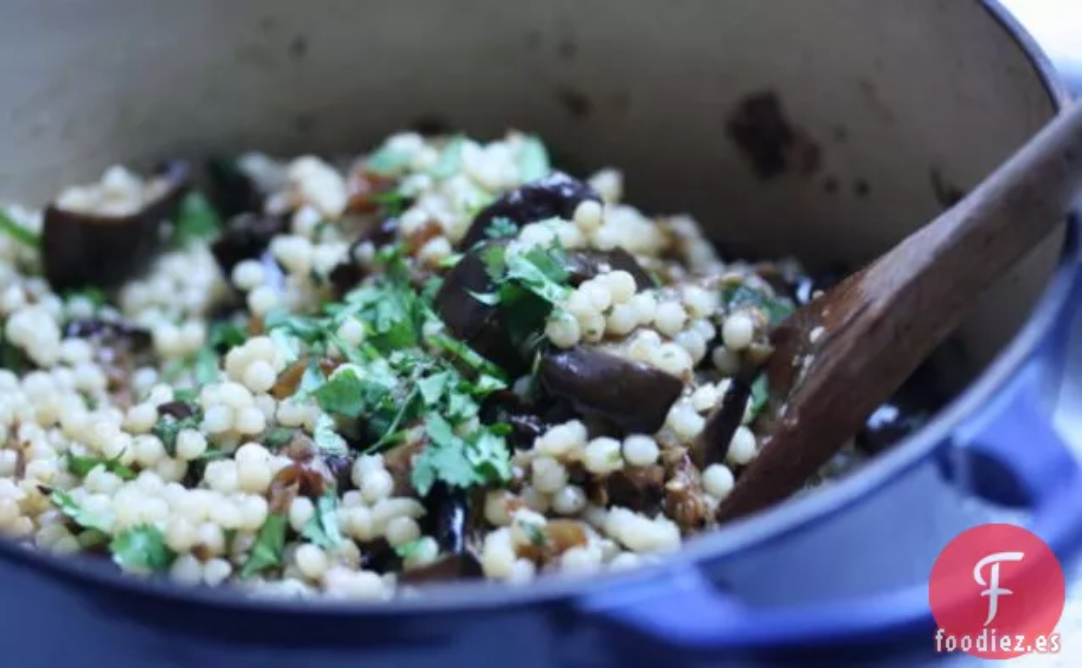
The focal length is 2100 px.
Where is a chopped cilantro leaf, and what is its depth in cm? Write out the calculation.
Position in the image: (460, 458)
Edge pixels: (417, 458), (509, 458)
Span in the image = 509 - 417 = 92 px
Physical span: about 1.8 cm
Depth = focal length * physical span / span in the image = 2100 * 1.8 / 92 = 41.1 cm
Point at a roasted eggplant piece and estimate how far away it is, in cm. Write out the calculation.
Position in the image: (109, 233)
Edge pixels: (45, 272), (189, 184)
Span in the image = sqrt((189 - 45)^2 + (272 - 184)^2) = 169 px
Physical span: about 4.2 cm
Depth = focal length * physical span / span in the image = 2100 * 4.2 / 169 = 52.2 cm
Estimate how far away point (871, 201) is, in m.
0.509
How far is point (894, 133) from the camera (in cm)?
49.4
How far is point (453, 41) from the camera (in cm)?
54.3
